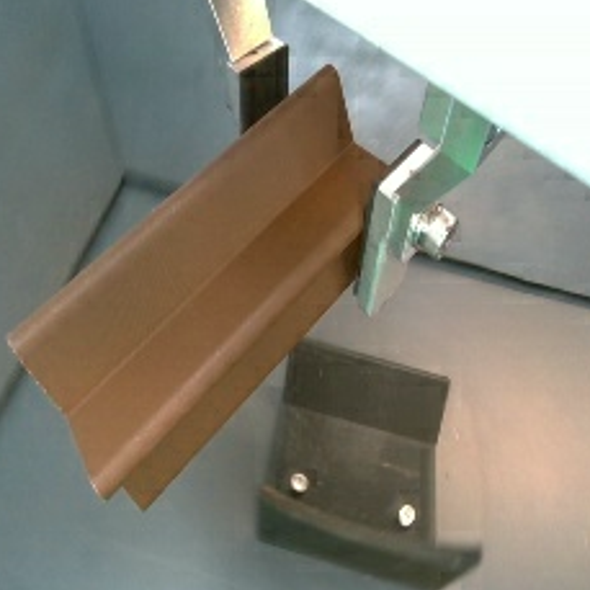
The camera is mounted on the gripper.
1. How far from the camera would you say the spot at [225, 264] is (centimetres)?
Somewhere near 14.4 cm.
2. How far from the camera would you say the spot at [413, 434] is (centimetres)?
Somewhere near 30.3 cm.
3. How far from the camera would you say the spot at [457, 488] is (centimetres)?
Somewhere near 29.7 cm.
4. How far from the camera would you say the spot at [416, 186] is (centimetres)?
Somewhere near 11.6 cm.
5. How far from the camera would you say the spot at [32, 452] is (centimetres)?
Somewhere near 28.7 cm.
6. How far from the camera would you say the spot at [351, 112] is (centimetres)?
Somewhere near 38.8 cm.
